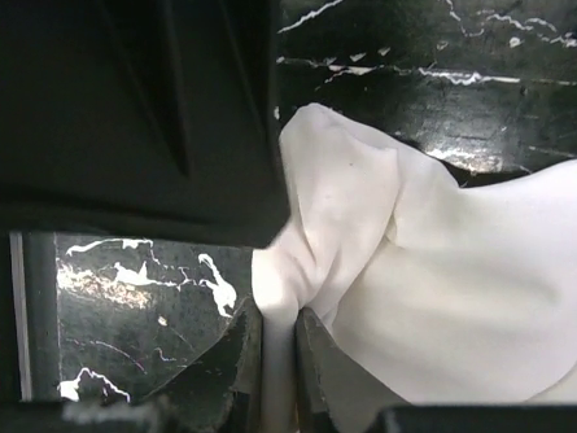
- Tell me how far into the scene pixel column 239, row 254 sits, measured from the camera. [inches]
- Around 6.6 inches.
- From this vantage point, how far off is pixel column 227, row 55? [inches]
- Looks like 3.2 inches.
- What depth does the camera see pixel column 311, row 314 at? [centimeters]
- Close to 13.0 centimeters.
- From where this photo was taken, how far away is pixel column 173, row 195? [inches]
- Approximately 3.1 inches.
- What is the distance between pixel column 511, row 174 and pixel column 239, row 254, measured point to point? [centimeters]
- 8.5 centimeters or so.
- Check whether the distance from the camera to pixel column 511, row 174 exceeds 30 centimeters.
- No.
